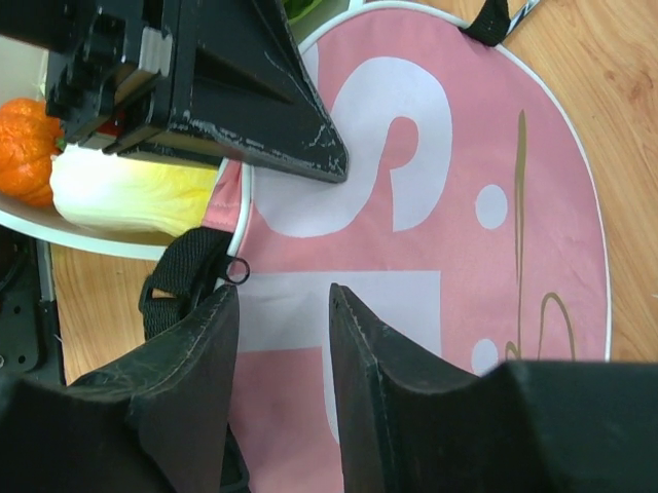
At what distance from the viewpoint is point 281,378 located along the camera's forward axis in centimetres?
16.0

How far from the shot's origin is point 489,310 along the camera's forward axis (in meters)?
0.22

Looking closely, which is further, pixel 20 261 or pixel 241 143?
pixel 20 261

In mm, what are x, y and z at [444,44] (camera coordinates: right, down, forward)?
(53, -94, 210)

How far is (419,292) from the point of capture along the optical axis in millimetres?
197

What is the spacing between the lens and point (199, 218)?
24.5cm

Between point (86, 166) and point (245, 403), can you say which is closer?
point (245, 403)

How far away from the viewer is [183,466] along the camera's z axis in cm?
7.4

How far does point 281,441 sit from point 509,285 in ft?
0.44

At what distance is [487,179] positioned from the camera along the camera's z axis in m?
0.22

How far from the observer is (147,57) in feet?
0.32

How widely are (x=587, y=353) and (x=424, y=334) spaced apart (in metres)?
0.11

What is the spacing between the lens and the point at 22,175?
0.951ft

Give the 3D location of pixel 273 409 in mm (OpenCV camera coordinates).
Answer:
(-20, 59, 157)

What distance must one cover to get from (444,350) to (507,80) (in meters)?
0.14

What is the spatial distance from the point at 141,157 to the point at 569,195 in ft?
0.72

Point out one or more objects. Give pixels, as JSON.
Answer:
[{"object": "metal ring", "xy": [236, 270]}]

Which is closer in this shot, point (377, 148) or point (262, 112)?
point (262, 112)
